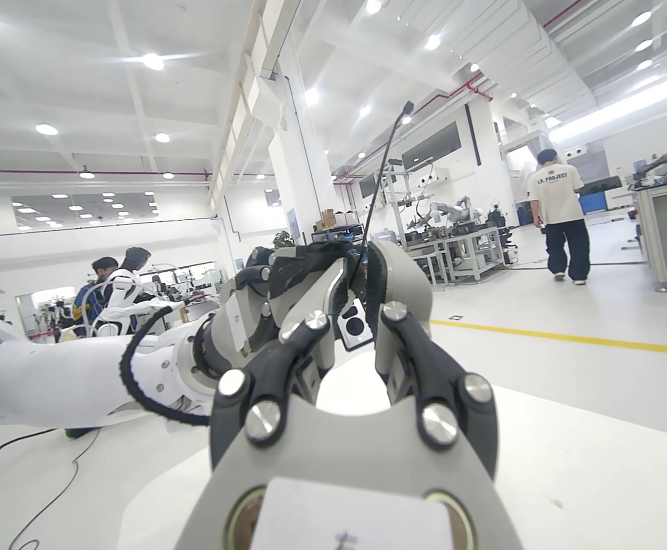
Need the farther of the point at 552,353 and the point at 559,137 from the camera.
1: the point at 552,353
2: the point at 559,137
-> 2: the point at 559,137
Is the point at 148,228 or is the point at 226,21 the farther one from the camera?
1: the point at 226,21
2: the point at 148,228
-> 2: the point at 148,228
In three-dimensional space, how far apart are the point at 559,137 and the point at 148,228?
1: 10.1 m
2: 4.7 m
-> 1: 10.1 m
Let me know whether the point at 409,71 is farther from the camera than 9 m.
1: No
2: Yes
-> 1: No
